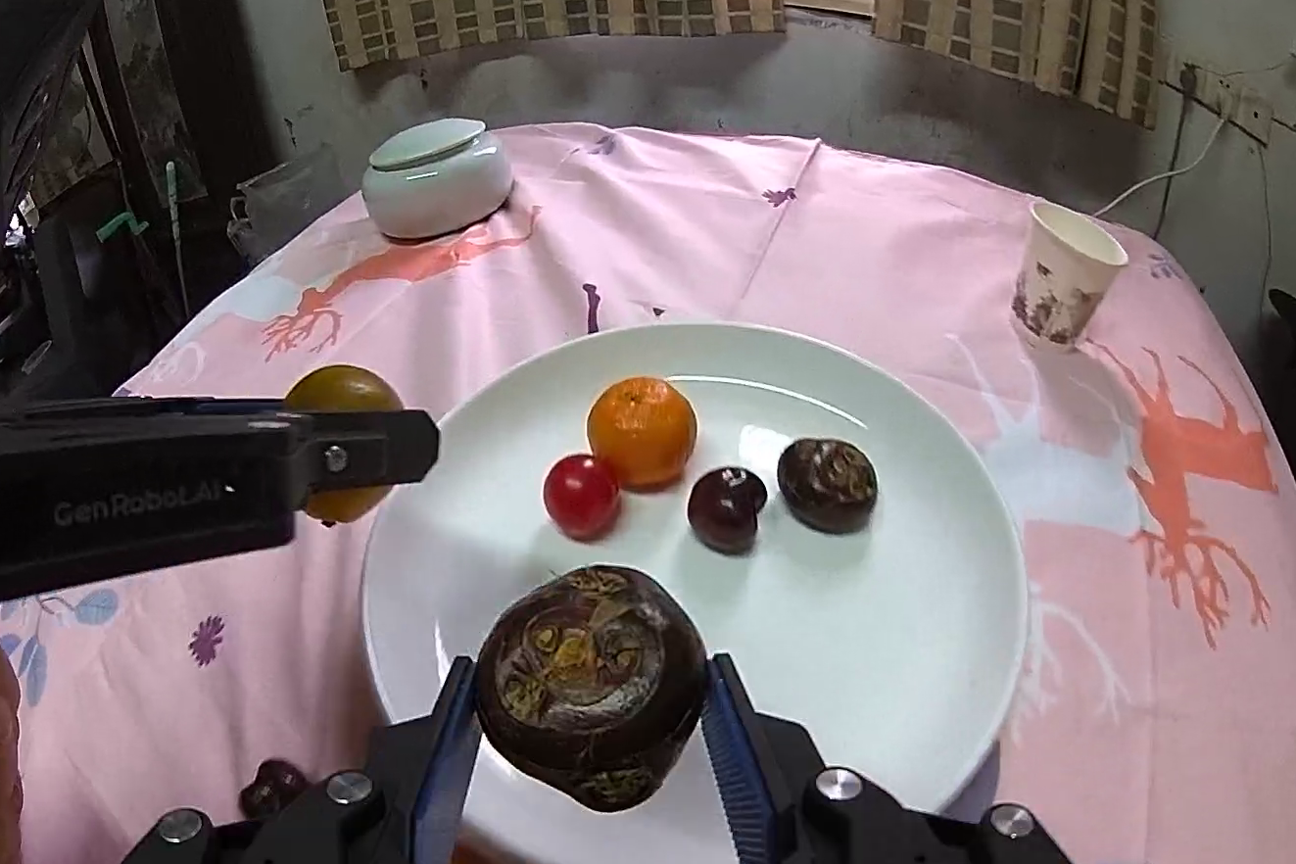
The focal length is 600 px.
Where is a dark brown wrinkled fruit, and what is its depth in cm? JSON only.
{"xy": [591, 684], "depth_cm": 10.4}
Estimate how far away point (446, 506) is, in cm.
25.8
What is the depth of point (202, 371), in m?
0.396
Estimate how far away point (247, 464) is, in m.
0.075
